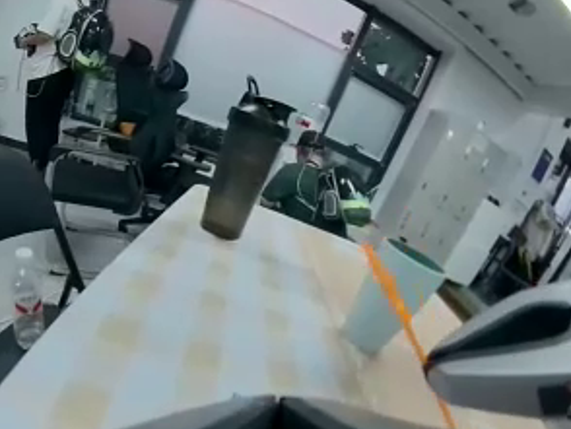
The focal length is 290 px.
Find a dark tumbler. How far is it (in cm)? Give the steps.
Position in the image: (235, 173)
Edge pixels: (208, 229), (270, 100)
Apparent size = √((270 - 208)² + (229 - 100)²) = 143 px
Physical size ≈ 20.9 cm
Depth = focal length · physical size / apparent size = 290 · 20.9 / 143 = 42.4 cm
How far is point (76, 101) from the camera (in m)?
2.531
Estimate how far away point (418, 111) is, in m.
2.873
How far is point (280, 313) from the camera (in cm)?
32.5
